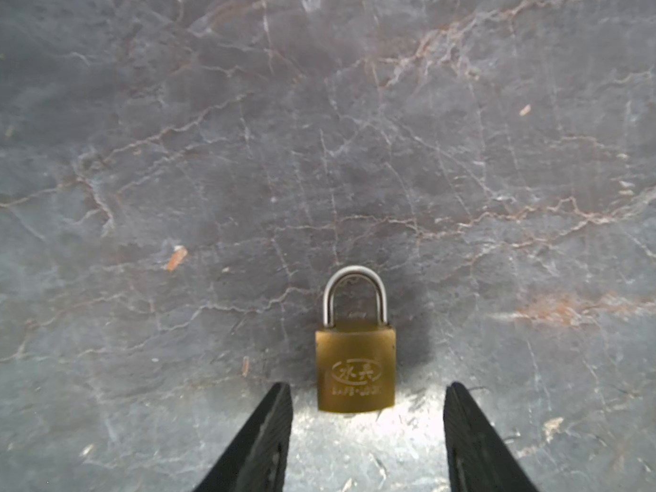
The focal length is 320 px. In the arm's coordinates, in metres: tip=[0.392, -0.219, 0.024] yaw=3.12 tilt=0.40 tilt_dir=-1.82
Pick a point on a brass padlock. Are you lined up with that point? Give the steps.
Brass padlock: pixel (355, 366)
Going straight down, the gripper lands at: (361, 398)
Offset right in the image ≈ -0.002 m
Offset up in the image ≈ 0.010 m
Image right, in the arm's axes = (cos(yaw), sin(yaw)) = (cos(3.12), sin(3.12)) = (-1.000, 0.022)
Image up, in the arm's axes = (-sin(yaw), cos(yaw)) = (-0.022, -1.000)
Move = offset right · image right + offset up · image up = -0.002 · (-1.000, 0.022) + 0.010 · (-0.022, -1.000) = (0.002, -0.010) m
Target = tip + move = (0.392, -0.219) + (0.002, -0.010) = (0.394, -0.229) m
Length of the move = √(0.002² + (-0.010)²) = 0.010 m
Lined up (within 0.02 m)? 0.010 < 0.02, so yes
